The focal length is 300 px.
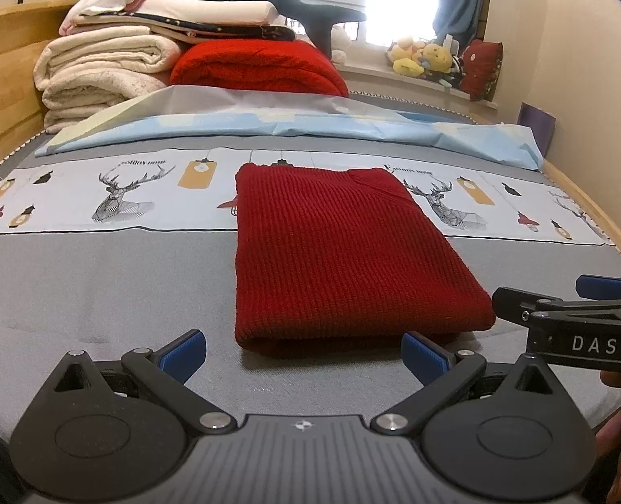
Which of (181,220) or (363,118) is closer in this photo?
(181,220)

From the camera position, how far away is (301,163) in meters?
0.628

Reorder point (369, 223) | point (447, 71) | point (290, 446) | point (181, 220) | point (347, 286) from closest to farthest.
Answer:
point (290, 446) < point (347, 286) < point (369, 223) < point (181, 220) < point (447, 71)

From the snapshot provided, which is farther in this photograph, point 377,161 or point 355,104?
point 355,104

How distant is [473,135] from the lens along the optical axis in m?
0.896

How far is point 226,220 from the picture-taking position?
441 mm

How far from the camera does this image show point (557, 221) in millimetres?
594

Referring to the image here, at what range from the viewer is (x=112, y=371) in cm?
7.7

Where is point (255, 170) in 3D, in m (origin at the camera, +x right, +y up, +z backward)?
(-0.078, 0.116, -0.414)

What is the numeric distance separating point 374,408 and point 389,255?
0.148 m

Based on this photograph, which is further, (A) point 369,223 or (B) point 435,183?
(B) point 435,183

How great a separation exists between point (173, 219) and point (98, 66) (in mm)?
786

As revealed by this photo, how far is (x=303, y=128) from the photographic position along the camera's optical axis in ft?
2.517

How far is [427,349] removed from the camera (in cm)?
11.3

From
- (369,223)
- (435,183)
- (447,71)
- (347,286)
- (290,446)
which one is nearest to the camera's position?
(290,446)

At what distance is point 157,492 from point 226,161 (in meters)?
0.629

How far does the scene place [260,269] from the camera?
278 mm

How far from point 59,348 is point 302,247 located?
0.975ft

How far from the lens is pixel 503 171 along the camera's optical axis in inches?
30.68

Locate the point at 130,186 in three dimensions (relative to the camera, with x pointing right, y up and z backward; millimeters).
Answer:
(-348, 131, -502)

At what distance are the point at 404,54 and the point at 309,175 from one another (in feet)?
4.573

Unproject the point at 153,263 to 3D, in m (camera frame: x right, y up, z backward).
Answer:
(-0.204, -0.014, -0.356)

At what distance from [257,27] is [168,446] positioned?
1072mm
